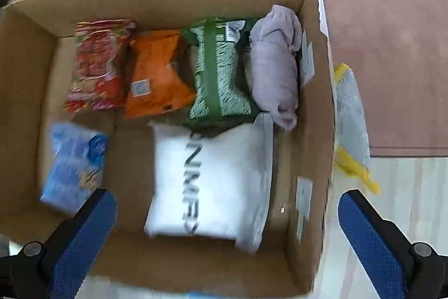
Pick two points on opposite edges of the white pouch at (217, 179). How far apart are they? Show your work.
Physical size ~ 10.8 cm
Edges: (155, 175), (270, 183)
Size in the image = sqrt((270 - 155)**2 + (183 - 175)**2) = 115 px
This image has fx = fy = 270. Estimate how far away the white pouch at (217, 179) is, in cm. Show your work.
Distance from the camera = focal length * physical size / size in the image = 270 * 10.8 / 115 = 25.4 cm
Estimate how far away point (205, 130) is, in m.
0.261
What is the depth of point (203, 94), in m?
0.257
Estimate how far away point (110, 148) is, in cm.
27.4
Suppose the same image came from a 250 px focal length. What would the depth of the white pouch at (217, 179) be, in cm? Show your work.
Distance from the camera = focal length * physical size / size in the image = 250 * 10.8 / 115 = 23.5 cm
